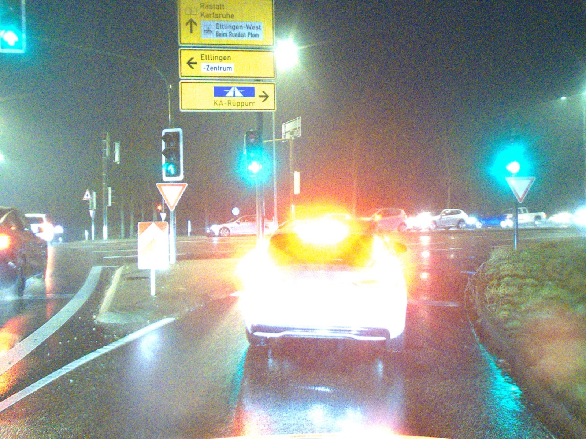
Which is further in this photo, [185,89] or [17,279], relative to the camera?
[185,89]

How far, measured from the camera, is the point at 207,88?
15286 mm

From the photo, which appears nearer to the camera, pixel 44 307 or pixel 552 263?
pixel 44 307

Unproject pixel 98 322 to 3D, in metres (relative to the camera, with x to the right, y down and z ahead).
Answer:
(-2.74, 1.39, 8.42)

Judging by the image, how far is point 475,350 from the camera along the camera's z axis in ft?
22.3

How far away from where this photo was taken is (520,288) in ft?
33.8

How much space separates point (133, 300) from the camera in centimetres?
973

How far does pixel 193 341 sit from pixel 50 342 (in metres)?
1.68

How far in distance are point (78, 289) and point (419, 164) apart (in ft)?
184

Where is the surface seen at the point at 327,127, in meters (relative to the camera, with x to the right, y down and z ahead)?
(3.04, -7.76, 52.23)

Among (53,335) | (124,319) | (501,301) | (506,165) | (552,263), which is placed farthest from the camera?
(506,165)

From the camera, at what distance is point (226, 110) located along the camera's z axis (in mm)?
15355

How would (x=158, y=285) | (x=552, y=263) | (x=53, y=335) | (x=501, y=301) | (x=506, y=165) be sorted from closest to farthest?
(x=53, y=335) < (x=501, y=301) < (x=158, y=285) < (x=552, y=263) < (x=506, y=165)

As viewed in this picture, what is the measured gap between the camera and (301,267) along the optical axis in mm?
5970

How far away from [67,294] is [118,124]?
54469 mm

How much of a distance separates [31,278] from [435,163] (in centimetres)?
4889

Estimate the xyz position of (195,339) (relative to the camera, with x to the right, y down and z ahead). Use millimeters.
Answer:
(-1199, 1407, 7312)

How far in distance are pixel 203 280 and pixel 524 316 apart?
6.66 metres

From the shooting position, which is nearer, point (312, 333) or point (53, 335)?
point (312, 333)

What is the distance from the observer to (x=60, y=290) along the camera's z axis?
38.9 ft

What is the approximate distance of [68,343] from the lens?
704 cm

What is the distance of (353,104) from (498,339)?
153 ft

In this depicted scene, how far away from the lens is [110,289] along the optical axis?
468 inches
